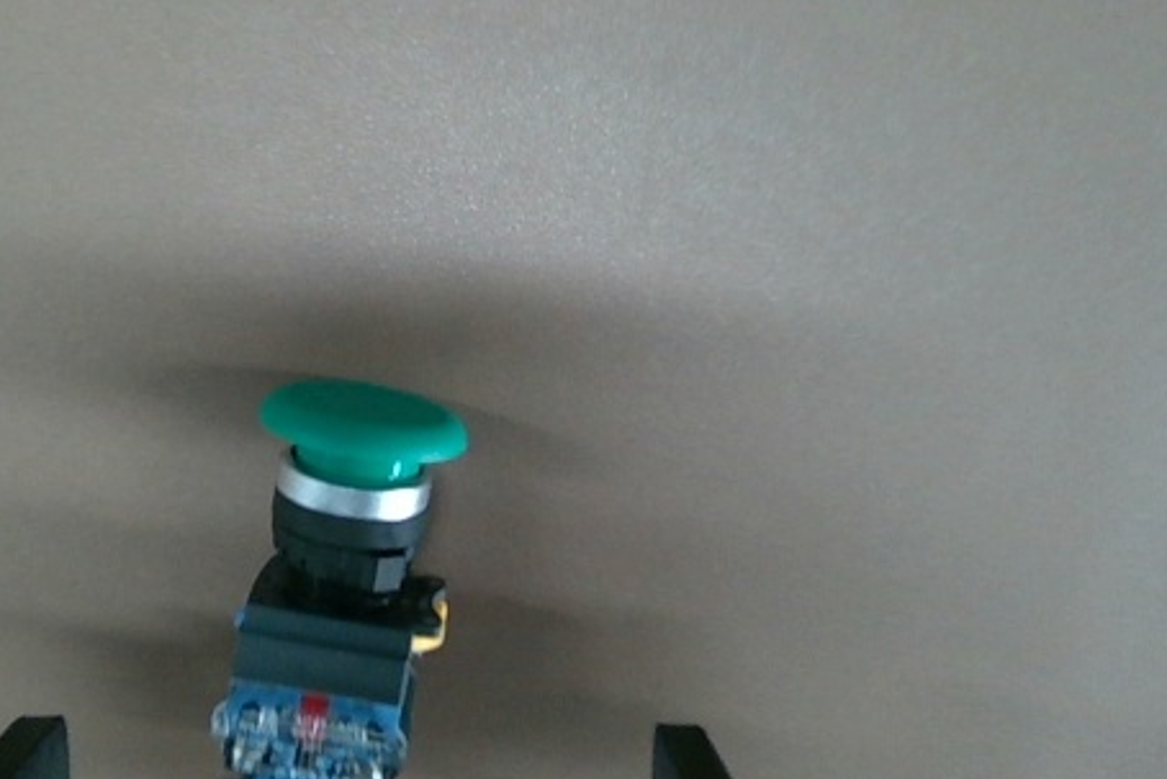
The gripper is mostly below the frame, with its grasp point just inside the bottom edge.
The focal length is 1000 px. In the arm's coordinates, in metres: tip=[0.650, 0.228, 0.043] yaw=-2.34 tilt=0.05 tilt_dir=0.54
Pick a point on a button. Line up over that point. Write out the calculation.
Button: pixel (353, 538)
Where the gripper would land: (381, 697)
Gap right in the image ≈ -0.004 m
Gap up in the image ≈ 0.030 m
Image right, in the arm's axes = (cos(yaw), sin(yaw)) = (cos(-2.34), sin(-2.34)) = (-0.696, -0.718)
Image up, in the arm's axes = (-sin(yaw), cos(yaw)) = (0.718, -0.696)
Move = gap right × image right + gap up × image up = -0.004 × (-0.696, -0.718) + 0.030 × (0.718, -0.696) = (0.024, -0.018) m
Target = tip + move = (0.650, 0.228) + (0.024, -0.018) = (0.674, 0.210) m
Length of the move = √(0.024² + (-0.018)²) = 0.030 m
Lined up before moving (within 0.02 m)? 0.030 ≥ 0.02, so no
